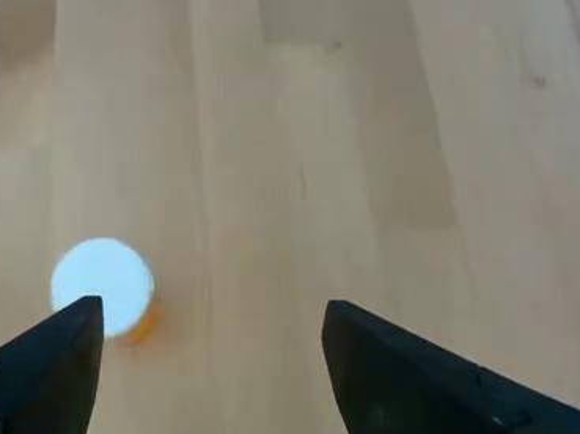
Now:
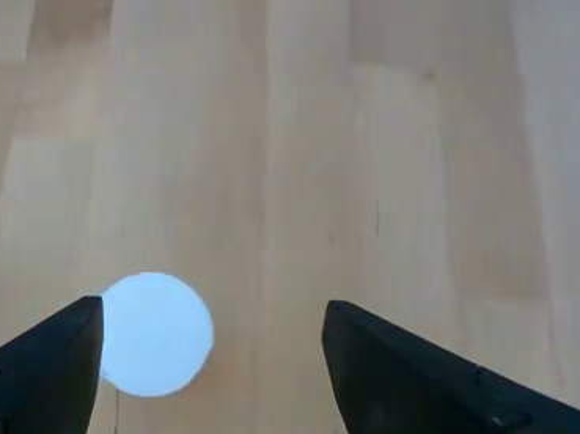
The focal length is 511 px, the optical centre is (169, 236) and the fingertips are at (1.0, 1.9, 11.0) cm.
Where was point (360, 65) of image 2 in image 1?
[274, 46]
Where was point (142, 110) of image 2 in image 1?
[88, 112]
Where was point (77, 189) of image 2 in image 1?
[41, 189]
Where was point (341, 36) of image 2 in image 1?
[256, 24]
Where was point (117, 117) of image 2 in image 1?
[68, 121]
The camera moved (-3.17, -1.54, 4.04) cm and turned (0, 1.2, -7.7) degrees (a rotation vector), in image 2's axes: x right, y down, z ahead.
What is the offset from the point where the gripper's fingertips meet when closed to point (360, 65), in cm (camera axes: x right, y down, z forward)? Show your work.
Same point in image 1: (274, 46)
Lens distortion: small
Without the rotation = (274, 46) rotated by (0, -1.2, 7.7) degrees = (287, 62)
Disparity in x = 287 - 360 = -73 px
Pixels from centre = 287 - 169 = 118 px
Depth = (focal length × move right - pixels from centre × move ahead) / disparity = (511 × (-3.17) - 118 × 4.04) / (-73) = (-1619.87 - 476.72) / (-73) = -2096.59 / (-73) = 28.7 cm
Right of the camera = (x - centre x) × depth / focal length = (360 - 169) × 28.7 / 511 = 10.7 cm
Down from the camera = (y - centre y) × depth / focal length = (65 - 236) × 28.7 / 511 = -9.6 cm
From the fingertips = (right, down, depth) - fingertips = (10.7, -9.6, 28.7) - (1.0, 1.9, 11.0) = (9.7, -11.5, 17.7) cm
Would closing now pinch that exact spot? no
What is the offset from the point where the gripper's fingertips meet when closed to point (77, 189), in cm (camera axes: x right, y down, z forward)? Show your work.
Same point in image 1: (41, 189)
Lens distortion: small
Without the rotation = (41, 189) rotated by (0, -1.2, 7.7) degrees = (37, 171)
Disparity in x = 37 - 77 = -40 px
Pixels from centre = 37 - 169 = -132 px
Depth = (focal length × move right - pixels from centre × move ahead) / disparity = (511 × (-3.17) - (-132) × 4.04) / (-40) = (-1619.87 - (-533.28)) / (-40) = -1086.59 / (-40) = 27.2 cm
Right of the camera = (x - centre x) × depth / focal length = (77 - 169) × 27.2 / 511 = -4.9 cm
Down from the camera = (y - centre y) × depth / focal length = (189 - 236) × 27.2 / 511 = -2.5 cm
From the fingertips = (right, down, depth) - fingertips = (-4.9, -2.5, 27.2) - (1.0, 1.9, 11.0) = (-5.9, -4.4, 16.2) cm
Would closing now pinch that exact spot? no
